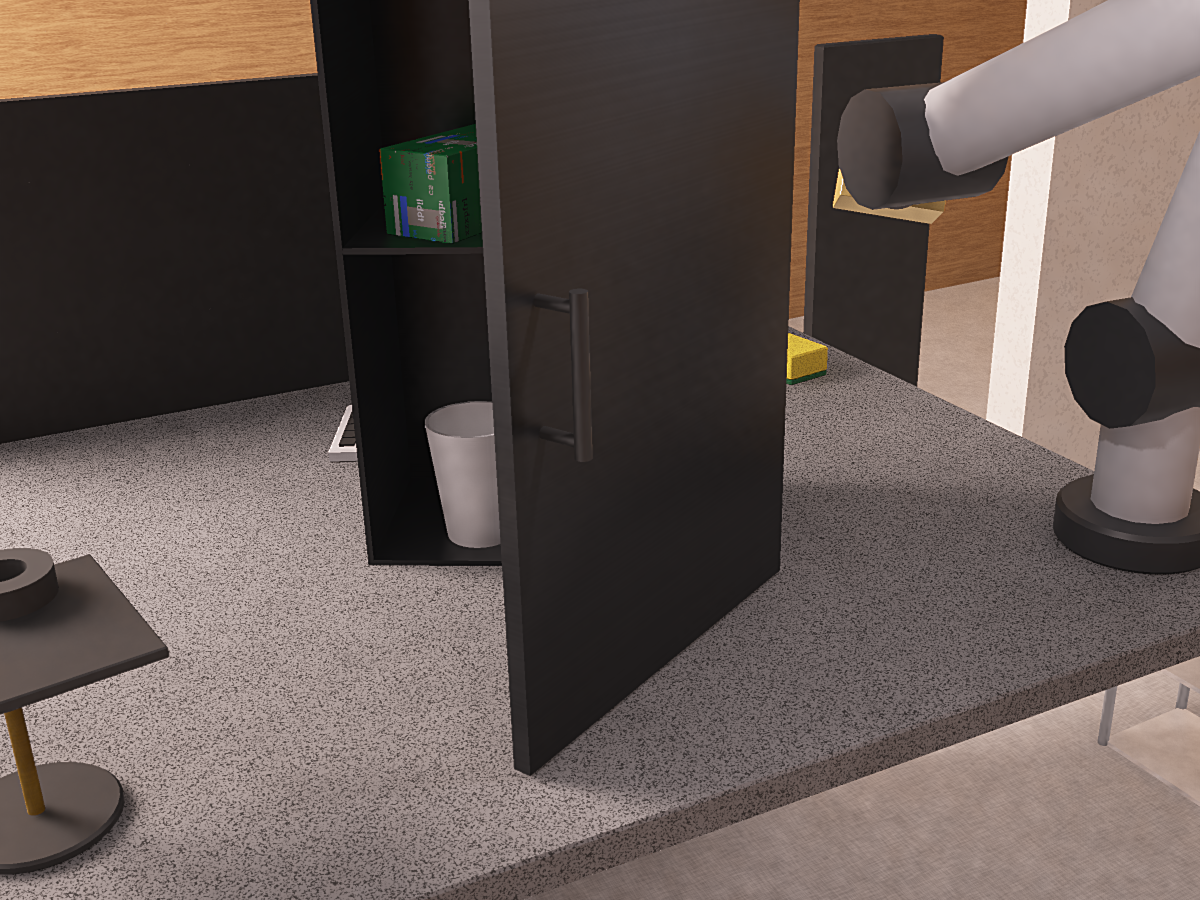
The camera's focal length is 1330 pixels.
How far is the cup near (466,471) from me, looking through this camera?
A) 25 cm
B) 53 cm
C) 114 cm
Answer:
C
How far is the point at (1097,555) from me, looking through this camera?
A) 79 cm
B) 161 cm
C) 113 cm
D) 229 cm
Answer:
C
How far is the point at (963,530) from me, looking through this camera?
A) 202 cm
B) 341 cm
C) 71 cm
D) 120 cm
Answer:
D
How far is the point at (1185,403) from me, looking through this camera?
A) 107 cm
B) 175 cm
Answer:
A
